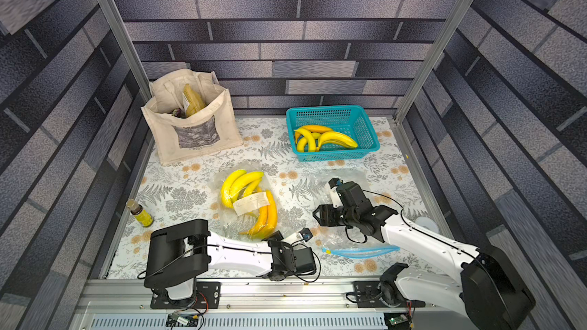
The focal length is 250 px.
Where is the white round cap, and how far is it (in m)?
(426, 222), 0.843 m
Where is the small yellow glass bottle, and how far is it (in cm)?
(143, 216), 84.0 cm
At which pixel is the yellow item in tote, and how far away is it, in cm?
(196, 102), 95.7 cm
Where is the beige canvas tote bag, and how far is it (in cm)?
(215, 128), 98.8 cm
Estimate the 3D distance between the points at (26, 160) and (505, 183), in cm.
123.5
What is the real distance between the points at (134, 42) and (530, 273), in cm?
142.9
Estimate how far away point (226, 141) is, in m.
1.083
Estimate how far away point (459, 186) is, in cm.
87.8
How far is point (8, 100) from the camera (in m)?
0.527
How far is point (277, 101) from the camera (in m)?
1.213
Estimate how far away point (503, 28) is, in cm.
71.1
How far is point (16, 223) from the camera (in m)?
0.552
